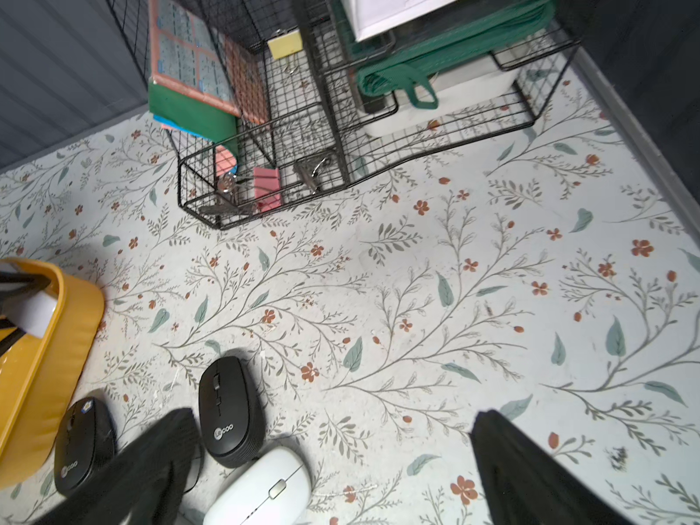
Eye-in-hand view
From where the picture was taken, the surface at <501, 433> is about 0.083m away.
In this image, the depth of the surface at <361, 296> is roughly 0.327m.
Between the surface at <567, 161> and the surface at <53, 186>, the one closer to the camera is the surface at <567, 161>.
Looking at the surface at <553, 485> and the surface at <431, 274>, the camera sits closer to the surface at <553, 485>.
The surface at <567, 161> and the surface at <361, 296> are 0.261m apart.
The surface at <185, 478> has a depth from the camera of 0.090m.
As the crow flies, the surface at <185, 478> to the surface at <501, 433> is 0.095m.
